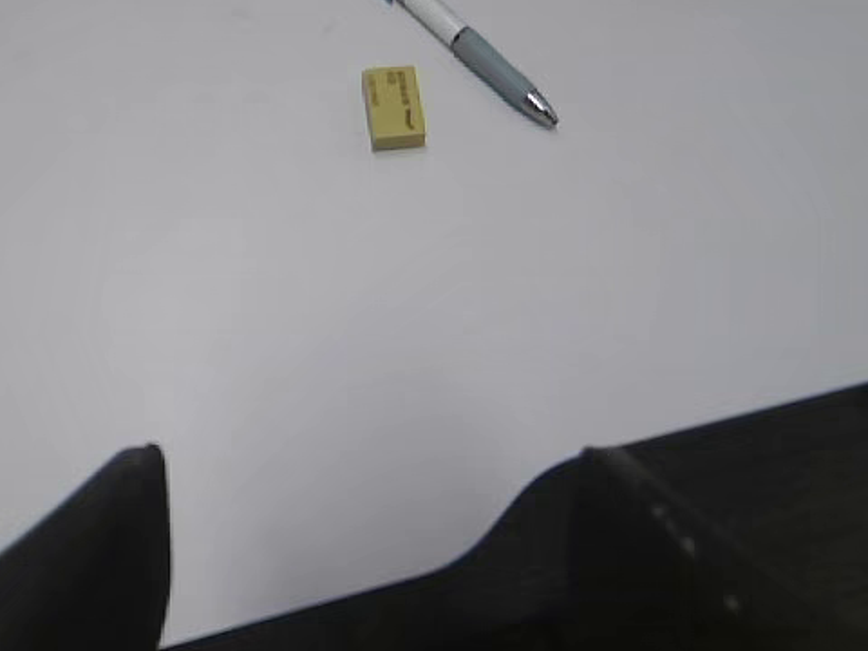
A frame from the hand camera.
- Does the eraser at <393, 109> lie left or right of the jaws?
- Right.
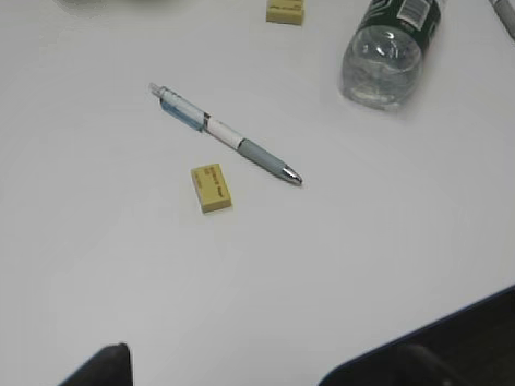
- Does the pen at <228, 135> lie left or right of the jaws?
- Left.
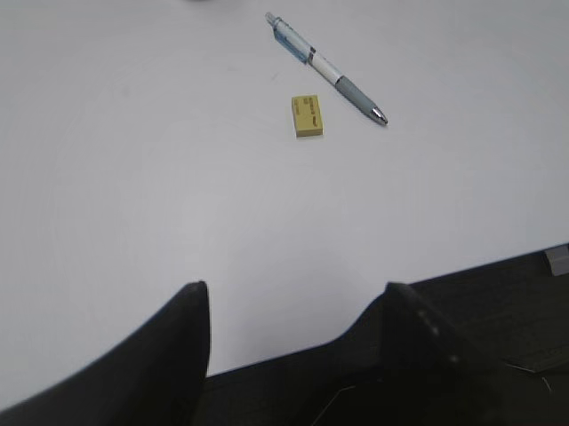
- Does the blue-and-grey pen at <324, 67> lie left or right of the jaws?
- Right.
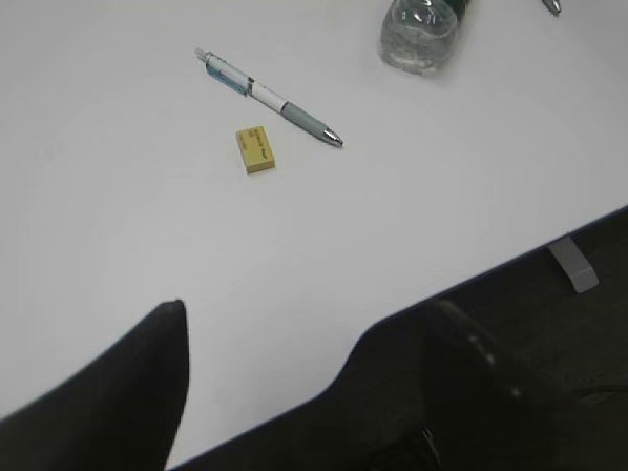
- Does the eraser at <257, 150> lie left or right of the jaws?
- Left.
